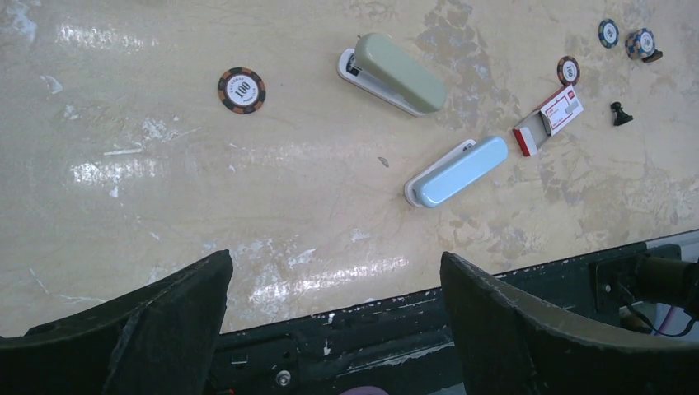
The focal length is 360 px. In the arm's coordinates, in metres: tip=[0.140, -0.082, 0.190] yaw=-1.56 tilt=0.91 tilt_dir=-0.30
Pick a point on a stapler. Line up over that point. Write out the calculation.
Stapler: at (374, 65)
Where the gripper would land: (268, 228)
Error right in the picture: about 0.079 m
Error up in the picture: about 0.141 m
Picture right, in the arm's axes = (cos(yaw), sin(yaw)) = (cos(-1.56), sin(-1.56)) = (0.011, -1.000)
Picture up, in the arm's axes = (-sin(yaw), cos(yaw)) = (1.000, 0.011)
Move = error right * picture right + error up * picture up = 0.079 * (0.011, -1.000) + 0.141 * (1.000, 0.011) = (0.142, -0.077) m
Goal = tip + move = (0.140, -0.082) + (0.142, -0.077) = (0.282, -0.159) m
Length of the move = sqrt(0.142^2 + (-0.077)^2) = 0.162 m
Lined up to begin with (within 0.02 m)? 0.162 >= 0.02, so no
